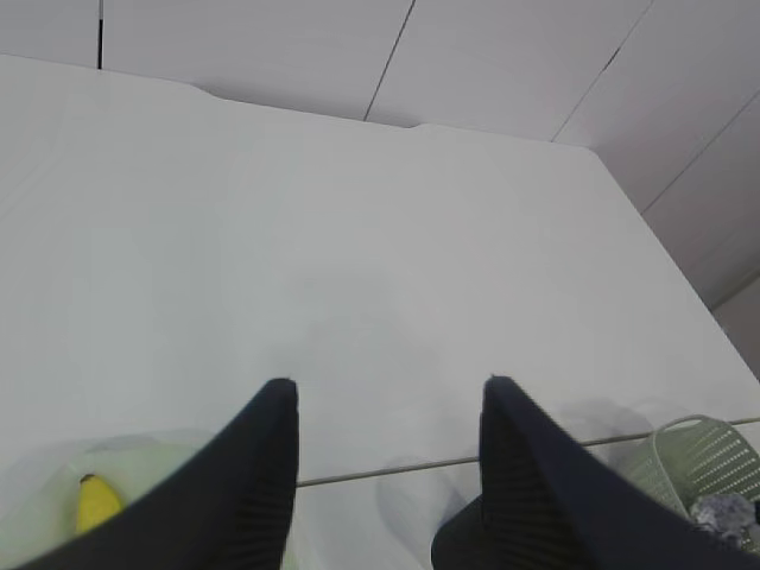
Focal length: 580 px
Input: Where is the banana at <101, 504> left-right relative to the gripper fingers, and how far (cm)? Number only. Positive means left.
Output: +20.3
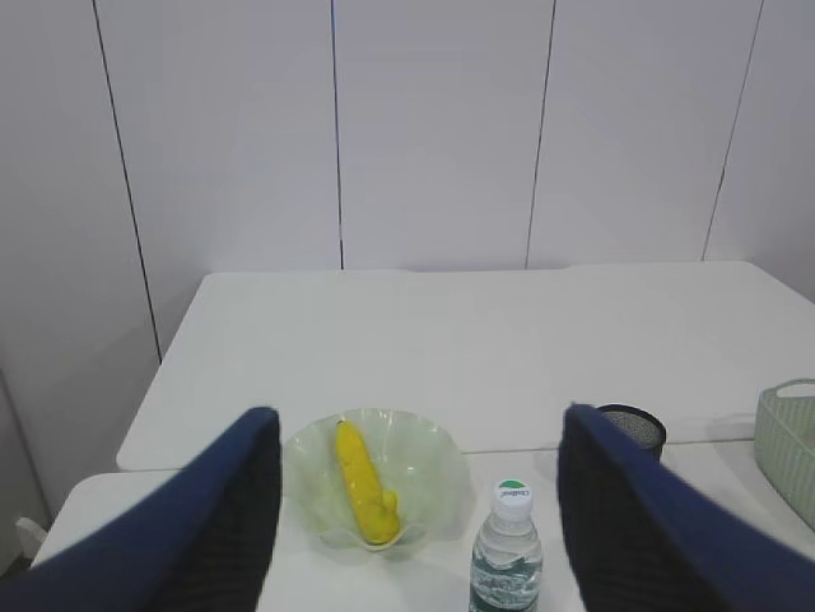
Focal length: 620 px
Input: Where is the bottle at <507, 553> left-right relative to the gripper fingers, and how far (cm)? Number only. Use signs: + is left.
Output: -7.6
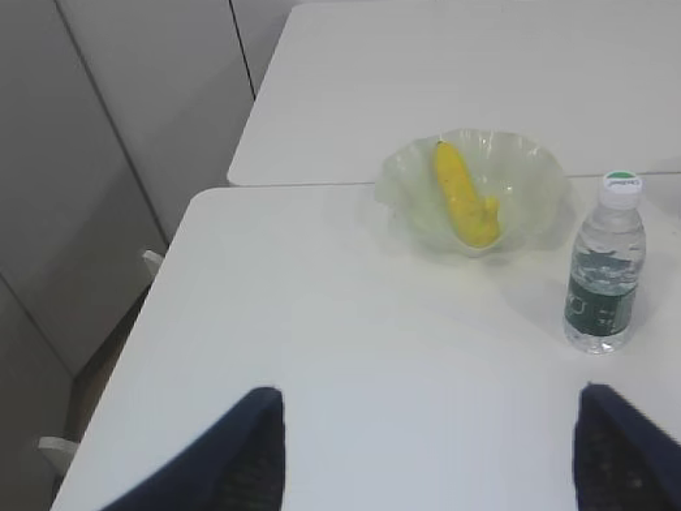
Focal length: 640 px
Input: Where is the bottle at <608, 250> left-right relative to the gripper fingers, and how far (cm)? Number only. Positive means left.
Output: -15.2
